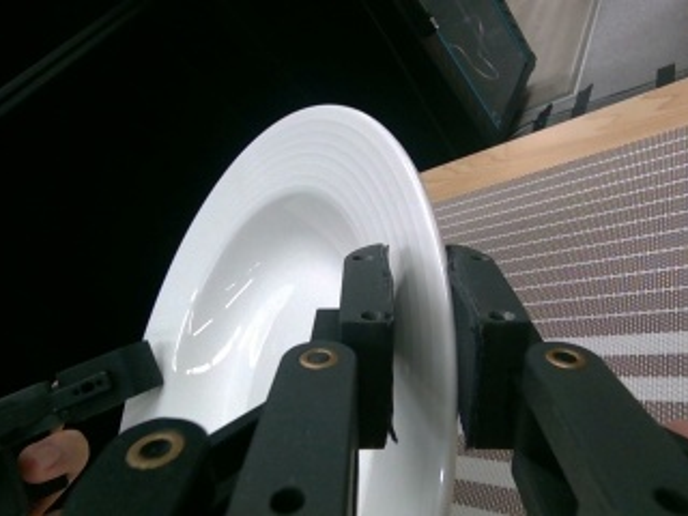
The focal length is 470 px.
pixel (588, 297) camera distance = 243 mm
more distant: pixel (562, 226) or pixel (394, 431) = Pixel (562, 226)
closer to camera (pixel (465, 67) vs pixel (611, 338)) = Pixel (611, 338)
